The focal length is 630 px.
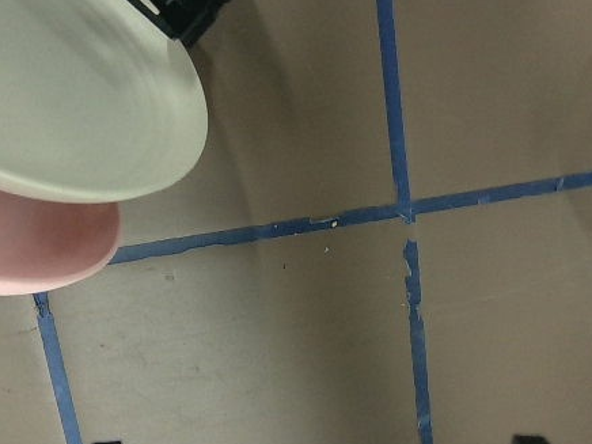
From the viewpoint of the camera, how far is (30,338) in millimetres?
394

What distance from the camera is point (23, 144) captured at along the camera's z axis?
0.24 m

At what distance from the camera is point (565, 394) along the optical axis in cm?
46.6

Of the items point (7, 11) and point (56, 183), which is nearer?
point (56, 183)

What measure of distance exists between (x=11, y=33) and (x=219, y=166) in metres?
0.14

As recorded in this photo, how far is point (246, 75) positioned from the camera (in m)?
0.38

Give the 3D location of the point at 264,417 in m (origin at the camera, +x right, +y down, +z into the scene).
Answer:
(-0.022, 0.135, 0.432)

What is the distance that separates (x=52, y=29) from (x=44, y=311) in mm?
178

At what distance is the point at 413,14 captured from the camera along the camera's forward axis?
39.0cm

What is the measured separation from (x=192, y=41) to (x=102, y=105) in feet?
0.27

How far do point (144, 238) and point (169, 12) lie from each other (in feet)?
0.45

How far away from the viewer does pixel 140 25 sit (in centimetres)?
34.0

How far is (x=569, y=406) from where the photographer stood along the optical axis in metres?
0.47

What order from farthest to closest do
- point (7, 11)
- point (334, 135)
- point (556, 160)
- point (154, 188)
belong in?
point (556, 160) → point (334, 135) → point (7, 11) → point (154, 188)

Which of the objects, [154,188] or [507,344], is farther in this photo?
[507,344]

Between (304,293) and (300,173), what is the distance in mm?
81

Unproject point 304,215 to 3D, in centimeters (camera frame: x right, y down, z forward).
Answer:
(0.6, -0.4, 40.6)

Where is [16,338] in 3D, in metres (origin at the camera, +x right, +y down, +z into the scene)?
(-0.178, 0.075, 0.392)

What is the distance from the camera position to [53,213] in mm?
274

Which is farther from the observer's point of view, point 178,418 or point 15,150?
point 178,418

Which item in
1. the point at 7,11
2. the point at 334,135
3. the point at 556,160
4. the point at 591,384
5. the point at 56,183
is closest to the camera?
the point at 56,183

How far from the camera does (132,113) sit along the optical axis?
0.32 meters

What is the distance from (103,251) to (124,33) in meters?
0.13
